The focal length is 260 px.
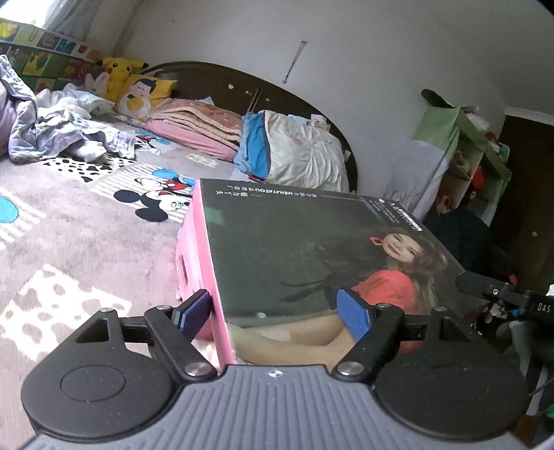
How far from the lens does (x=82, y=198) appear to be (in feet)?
1.351

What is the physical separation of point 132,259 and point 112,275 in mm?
52

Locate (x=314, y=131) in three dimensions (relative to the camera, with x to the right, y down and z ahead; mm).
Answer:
(256, -632, 1545)

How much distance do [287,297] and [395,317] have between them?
68mm

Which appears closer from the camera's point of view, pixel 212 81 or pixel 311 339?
pixel 311 339

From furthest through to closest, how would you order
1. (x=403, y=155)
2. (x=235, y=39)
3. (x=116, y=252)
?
1. (x=403, y=155)
2. (x=235, y=39)
3. (x=116, y=252)

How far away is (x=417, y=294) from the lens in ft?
0.549

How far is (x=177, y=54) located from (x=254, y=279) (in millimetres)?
1988

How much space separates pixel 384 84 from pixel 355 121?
0.429 meters

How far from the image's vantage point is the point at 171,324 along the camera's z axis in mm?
82

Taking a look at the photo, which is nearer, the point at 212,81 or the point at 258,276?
the point at 258,276

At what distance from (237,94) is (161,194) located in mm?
1306

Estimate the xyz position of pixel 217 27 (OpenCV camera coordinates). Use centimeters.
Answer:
(-41.7, -148.5, 143.0)

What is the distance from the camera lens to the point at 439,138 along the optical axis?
1580 mm

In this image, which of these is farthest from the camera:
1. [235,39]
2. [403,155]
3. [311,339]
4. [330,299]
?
[403,155]

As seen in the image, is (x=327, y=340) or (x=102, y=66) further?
(x=102, y=66)

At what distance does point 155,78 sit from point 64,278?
5.328ft

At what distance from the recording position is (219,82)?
1.547 meters

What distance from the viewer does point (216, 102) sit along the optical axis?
5.129ft

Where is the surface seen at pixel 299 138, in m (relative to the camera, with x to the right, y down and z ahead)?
(0.146, -0.531, 1.432)

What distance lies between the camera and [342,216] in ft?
0.766

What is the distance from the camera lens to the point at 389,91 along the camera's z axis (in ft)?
5.693

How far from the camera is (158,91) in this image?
4.454 feet
